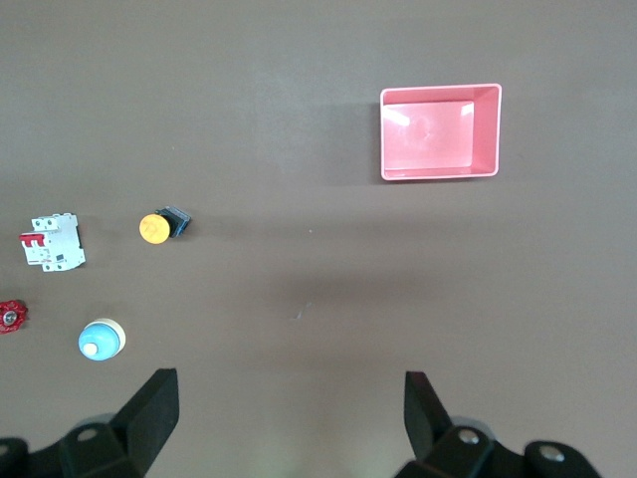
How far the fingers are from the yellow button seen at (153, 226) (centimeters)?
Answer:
39.0cm
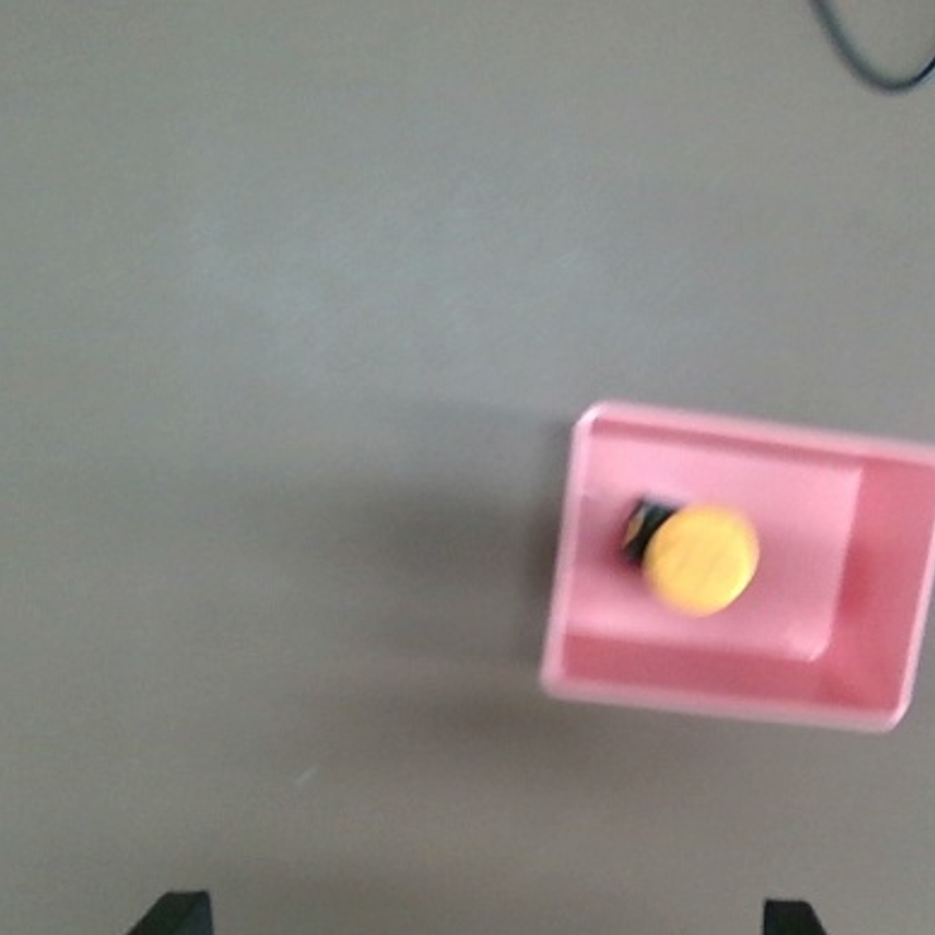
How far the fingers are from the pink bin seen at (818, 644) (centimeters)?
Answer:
30.0cm
